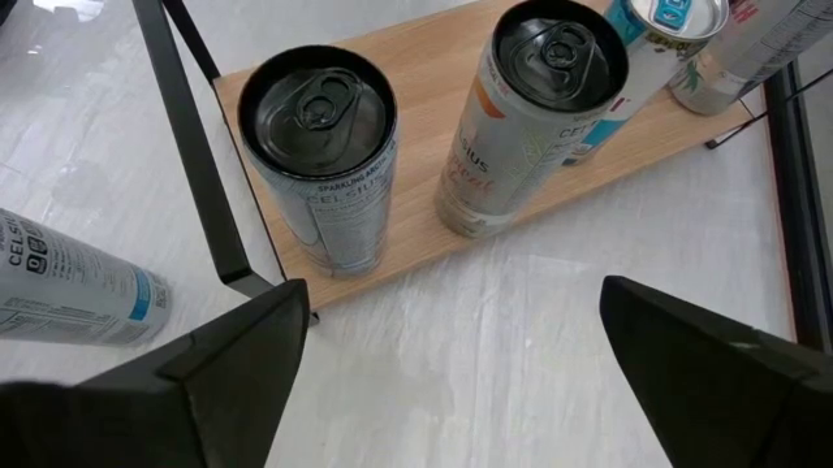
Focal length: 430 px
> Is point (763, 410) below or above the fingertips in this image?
In the image, point (763, 410) is below the fingertips.
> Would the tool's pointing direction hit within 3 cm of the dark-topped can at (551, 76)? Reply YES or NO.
NO
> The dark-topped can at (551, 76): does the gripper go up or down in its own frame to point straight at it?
It's up in the gripper's frame.
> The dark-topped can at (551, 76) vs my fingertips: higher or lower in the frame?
The dark-topped can at (551, 76) is higher in the frame.
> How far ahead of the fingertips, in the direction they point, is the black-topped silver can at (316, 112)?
Around 5.8 cm to go.
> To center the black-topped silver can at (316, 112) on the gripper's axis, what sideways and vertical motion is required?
4.5 cm to the left and 4.4 cm up.
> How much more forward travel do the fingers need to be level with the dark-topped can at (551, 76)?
Close to 7.7 cm.
